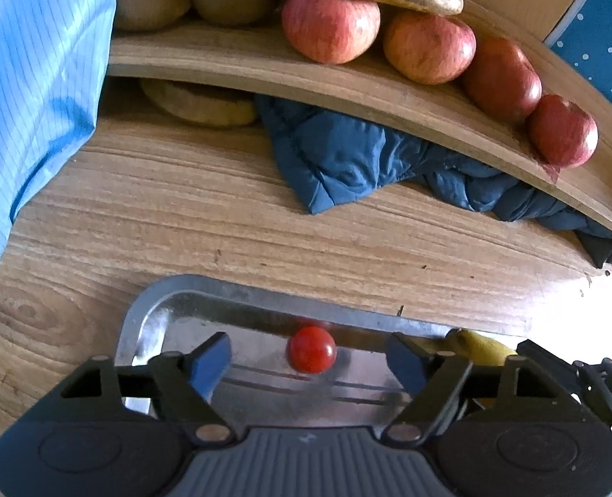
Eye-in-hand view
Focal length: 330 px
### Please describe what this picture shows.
A robotic gripper is positioned over a metal tray holding produce on a wooden surface, with more fruit on a wooden shelf and blue fabric nearby.

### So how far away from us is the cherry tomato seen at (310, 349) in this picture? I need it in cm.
16.7

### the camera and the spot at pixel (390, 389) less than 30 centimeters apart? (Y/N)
Y.

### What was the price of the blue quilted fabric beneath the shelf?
The photo cannot show its price.

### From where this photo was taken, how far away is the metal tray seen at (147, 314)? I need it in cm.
15.8

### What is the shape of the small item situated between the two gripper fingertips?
It is round.

